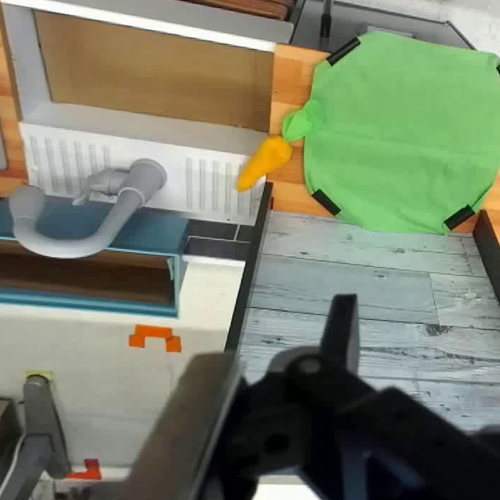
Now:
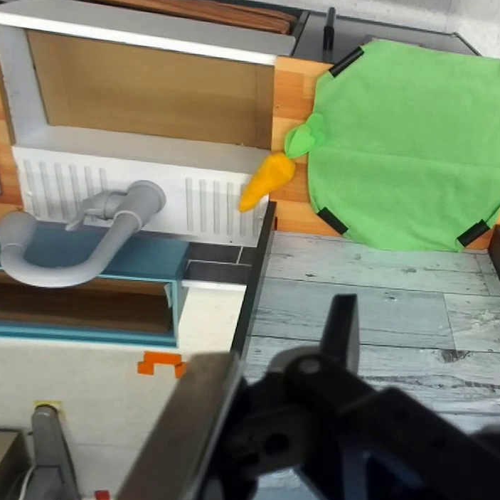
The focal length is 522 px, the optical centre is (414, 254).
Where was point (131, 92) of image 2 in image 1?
[133, 73]
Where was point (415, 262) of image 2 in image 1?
[403, 243]
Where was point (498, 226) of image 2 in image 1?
[482, 211]
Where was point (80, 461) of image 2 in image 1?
[70, 430]
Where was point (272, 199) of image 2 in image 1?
[268, 180]
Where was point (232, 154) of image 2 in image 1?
[231, 136]
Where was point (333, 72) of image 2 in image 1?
[330, 61]
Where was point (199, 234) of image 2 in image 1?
[198, 211]
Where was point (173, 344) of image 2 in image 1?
[174, 314]
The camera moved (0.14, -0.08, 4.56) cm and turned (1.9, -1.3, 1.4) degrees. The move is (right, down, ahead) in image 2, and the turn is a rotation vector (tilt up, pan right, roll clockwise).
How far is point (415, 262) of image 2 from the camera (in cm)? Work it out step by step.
In image 1: (403, 243)
Lens distortion: small
With the camera's turn undone = (403, 243) rotated by (-1.9, 1.3, -1.4) degrees = (415, 260)
Disparity in y = 260 − 262 = -2 px, too small to triangulate
Depth ≈ 77.4 cm
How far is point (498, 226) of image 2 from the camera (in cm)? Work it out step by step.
In image 1: (482, 211)
Lens distortion: small
With the camera's turn undone = (482, 211) rotated by (-1.9, 1.3, -1.4) degrees = (493, 226)
Disparity in x = 493 − 498 = -5 px, too small to triangulate
Depth ≈ 80.4 cm
